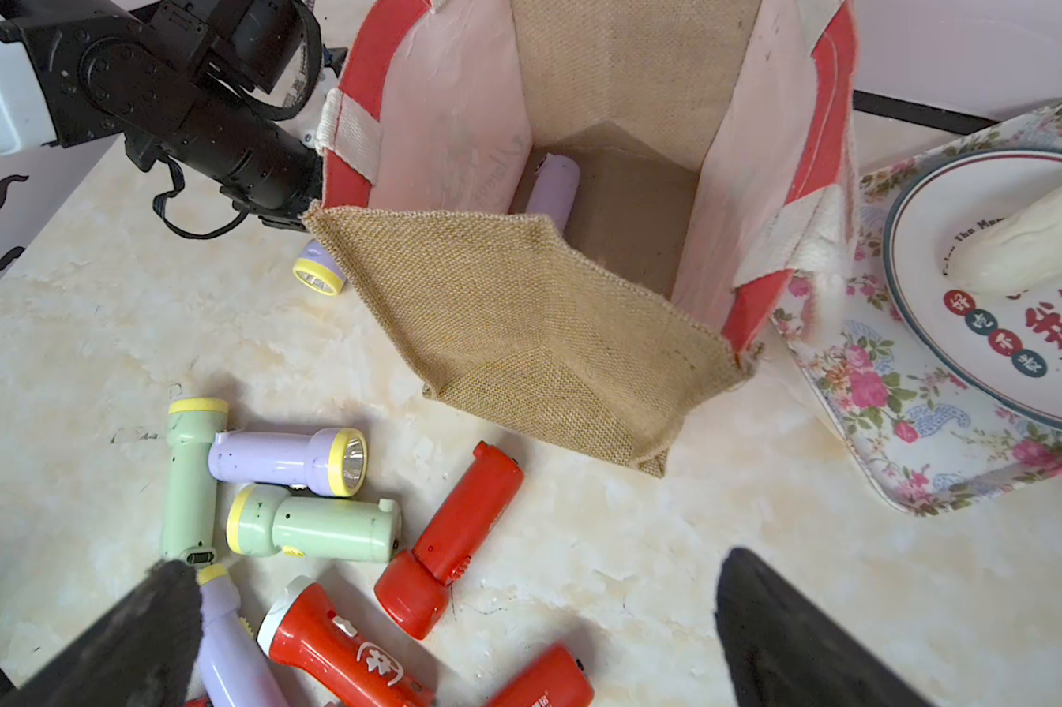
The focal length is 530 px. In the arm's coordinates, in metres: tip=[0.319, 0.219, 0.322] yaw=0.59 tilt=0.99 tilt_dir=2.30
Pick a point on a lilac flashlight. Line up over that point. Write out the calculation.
Lilac flashlight: pixel (321, 463)
Where the gripper would land: (550, 605)
Gap right in the picture ≈ -0.157 m
Gap up in the picture ≈ 0.082 m
Picture right, in the arm's axes = (cos(yaw), sin(yaw)) = (cos(0.59), sin(0.59)) = (0.831, 0.556)
Picture up, in the arm's axes = (-sin(yaw), cos(yaw)) = (-0.556, 0.831)
Move = gap right * picture right + gap up * picture up = -0.157 * (0.831, 0.556) + 0.082 * (-0.556, 0.831) = (-0.176, -0.019) m
Goal = tip + move = (0.319, 0.219) + (-0.176, -0.019) = (0.143, 0.200) m
Length of the move = sqrt((-0.176)^2 + (-0.019)^2) = 0.177 m
Lined up to begin with (within 0.02 m)? 0.177 >= 0.02, so no
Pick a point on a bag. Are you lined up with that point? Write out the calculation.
Bag: pixel (637, 35)
Where the gripper would land: (550, 605)
Gap right in the picture ≈ 0.087 m
Gap up in the picture ≈ 0.298 m
Picture right, in the arm's axes = (cos(yaw), sin(yaw)) = (cos(0.59), sin(0.59)) = (0.831, 0.556)
Picture up, in the arm's axes = (-sin(yaw), cos(yaw)) = (-0.556, 0.831)
Move = gap right * picture right + gap up * picture up = 0.087 * (0.831, 0.556) + 0.298 * (-0.556, 0.831) = (-0.093, 0.296) m
Goal = tip + move = (0.319, 0.219) + (-0.093, 0.296) = (0.226, 0.515) m
Length of the move = sqrt((-0.093)^2 + 0.296^2) = 0.310 m
Lined up (within 0.02 m)? 0.310 >= 0.02, so no
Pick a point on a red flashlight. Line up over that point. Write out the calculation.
Red flashlight: pixel (416, 581)
Where the gripper would land: (550, 605)
Gap right in the picture ≈ -0.084 m
Gap up in the picture ≈ 0.012 m
Picture right, in the arm's axes = (cos(yaw), sin(yaw)) = (cos(0.59), sin(0.59)) = (0.831, 0.556)
Picture up, in the arm's axes = (-sin(yaw), cos(yaw)) = (-0.556, 0.831)
Move = gap right * picture right + gap up * picture up = -0.084 * (0.831, 0.556) + 0.012 * (-0.556, 0.831) = (-0.076, -0.037) m
Goal = tip + move = (0.319, 0.219) + (-0.076, -0.037) = (0.243, 0.182) m
Length of the move = sqrt((-0.076)^2 + (-0.037)^2) = 0.085 m
Lined up to begin with (within 0.02 m)? 0.085 >= 0.02, so no
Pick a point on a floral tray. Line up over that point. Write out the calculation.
Floral tray: pixel (943, 450)
Where the gripper would land: (550, 605)
Gap right in the picture ≈ 0.263 m
Gap up in the picture ≈ 0.085 m
Picture right, in the arm's axes = (cos(yaw), sin(yaw)) = (cos(0.59), sin(0.59)) = (0.831, 0.556)
Picture up, in the arm's axes = (-sin(yaw), cos(yaw)) = (-0.556, 0.831)
Move = gap right * picture right + gap up * picture up = 0.263 * (0.831, 0.556) + 0.085 * (-0.556, 0.831) = (0.171, 0.217) m
Goal = tip + move = (0.319, 0.219) + (0.171, 0.217) = (0.490, 0.436) m
Length of the move = sqrt(0.171^2 + 0.217^2) = 0.276 m
Lined up to begin with (within 0.02 m)? 0.276 >= 0.02, so no
